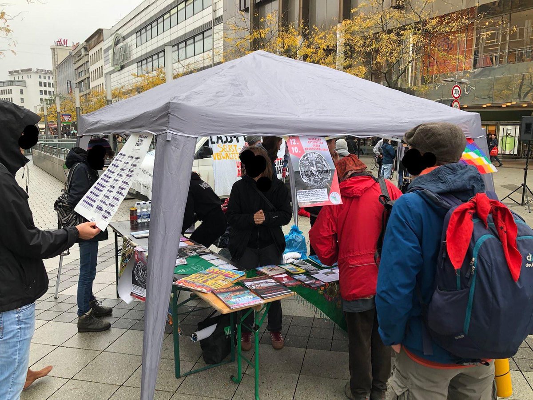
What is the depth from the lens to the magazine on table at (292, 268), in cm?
339.8
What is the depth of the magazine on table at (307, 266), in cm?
351.4
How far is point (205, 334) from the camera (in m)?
3.156
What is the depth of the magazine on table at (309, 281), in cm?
312.3
